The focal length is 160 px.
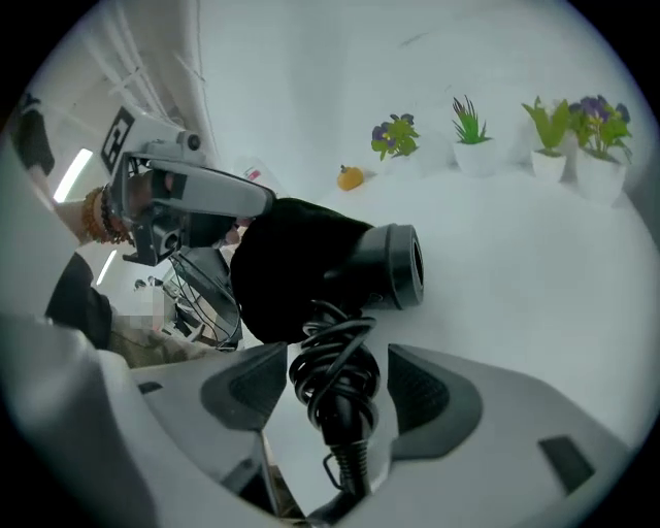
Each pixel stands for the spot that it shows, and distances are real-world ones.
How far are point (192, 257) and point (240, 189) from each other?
37.13 inches

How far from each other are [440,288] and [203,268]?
3.566ft

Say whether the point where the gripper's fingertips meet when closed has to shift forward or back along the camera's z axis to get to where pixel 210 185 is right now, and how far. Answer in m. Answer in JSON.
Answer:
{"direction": "back", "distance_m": 0.025}

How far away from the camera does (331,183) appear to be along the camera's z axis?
751mm

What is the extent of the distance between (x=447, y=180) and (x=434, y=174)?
58mm

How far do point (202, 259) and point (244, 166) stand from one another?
870mm

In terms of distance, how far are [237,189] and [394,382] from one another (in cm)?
17.3

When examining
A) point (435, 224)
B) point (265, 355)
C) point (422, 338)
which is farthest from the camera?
point (435, 224)

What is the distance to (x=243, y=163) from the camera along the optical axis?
3.577 ft

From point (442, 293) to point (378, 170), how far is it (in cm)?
52.0

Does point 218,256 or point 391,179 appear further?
point 218,256

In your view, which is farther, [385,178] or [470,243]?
[385,178]

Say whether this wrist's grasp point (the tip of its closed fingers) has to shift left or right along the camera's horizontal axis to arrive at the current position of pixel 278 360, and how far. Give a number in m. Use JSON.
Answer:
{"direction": "left", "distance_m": 0.029}

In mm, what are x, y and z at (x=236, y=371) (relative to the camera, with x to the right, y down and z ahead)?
(-47, 52, 61)

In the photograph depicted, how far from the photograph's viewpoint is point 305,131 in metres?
0.565

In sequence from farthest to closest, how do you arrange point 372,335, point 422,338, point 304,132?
point 304,132, point 372,335, point 422,338

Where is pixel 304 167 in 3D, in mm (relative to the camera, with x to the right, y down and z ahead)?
(-152, -569, 799)

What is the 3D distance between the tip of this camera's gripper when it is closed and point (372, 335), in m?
0.071

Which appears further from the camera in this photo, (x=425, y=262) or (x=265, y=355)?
(x=425, y=262)

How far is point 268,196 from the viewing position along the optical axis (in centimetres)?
10.5

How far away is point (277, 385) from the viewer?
91mm

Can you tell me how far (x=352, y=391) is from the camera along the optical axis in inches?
3.58

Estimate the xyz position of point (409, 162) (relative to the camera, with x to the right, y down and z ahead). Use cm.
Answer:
(17.9, -23.7, 29.3)

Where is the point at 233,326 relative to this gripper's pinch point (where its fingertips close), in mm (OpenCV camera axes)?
(-653, 354, 805)

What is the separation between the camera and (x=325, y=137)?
529 mm

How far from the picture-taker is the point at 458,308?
120 millimetres

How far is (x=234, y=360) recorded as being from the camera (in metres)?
0.070
